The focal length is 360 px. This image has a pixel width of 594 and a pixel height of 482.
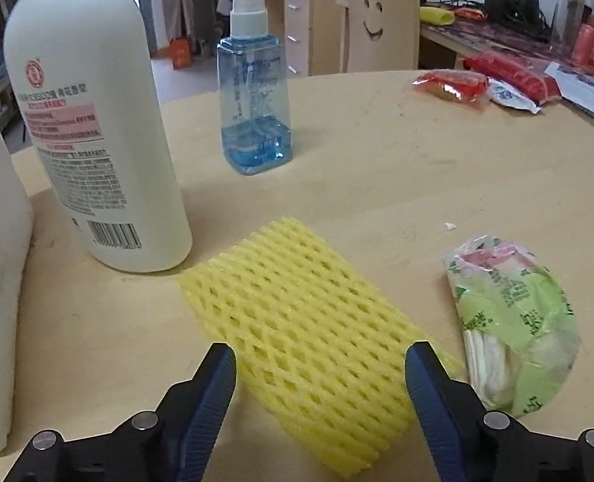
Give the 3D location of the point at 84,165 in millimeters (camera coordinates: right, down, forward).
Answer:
(-84, -30, 125)

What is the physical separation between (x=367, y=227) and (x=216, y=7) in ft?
9.81

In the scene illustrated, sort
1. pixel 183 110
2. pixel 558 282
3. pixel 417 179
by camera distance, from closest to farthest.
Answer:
1. pixel 558 282
2. pixel 417 179
3. pixel 183 110

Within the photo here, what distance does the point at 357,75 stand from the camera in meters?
0.37

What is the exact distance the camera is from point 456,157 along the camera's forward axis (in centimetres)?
25.1

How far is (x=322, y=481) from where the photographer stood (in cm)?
10.7

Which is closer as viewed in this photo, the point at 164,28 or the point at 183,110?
the point at 183,110

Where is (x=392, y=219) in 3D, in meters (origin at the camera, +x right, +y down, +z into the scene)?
(0.054, -0.012, 0.201)

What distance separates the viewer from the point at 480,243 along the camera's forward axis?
0.14 metres

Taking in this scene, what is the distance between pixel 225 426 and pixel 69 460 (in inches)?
2.69

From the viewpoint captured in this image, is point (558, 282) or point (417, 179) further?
point (417, 179)

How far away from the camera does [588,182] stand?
9.42 inches

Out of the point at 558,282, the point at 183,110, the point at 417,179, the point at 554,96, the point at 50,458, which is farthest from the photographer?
the point at 554,96

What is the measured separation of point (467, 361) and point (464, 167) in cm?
16.2

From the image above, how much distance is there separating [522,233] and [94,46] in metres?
0.23

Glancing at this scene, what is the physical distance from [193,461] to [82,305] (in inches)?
4.90

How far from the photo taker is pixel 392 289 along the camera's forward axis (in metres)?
0.17

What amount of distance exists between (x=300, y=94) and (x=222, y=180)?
14.9cm

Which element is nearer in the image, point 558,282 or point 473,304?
point 473,304

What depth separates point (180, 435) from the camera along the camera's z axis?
0.07m

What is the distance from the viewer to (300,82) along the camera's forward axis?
35.2cm

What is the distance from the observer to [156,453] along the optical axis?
2.67 inches

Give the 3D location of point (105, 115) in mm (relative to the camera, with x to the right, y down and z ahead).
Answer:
(-68, -44, 111)
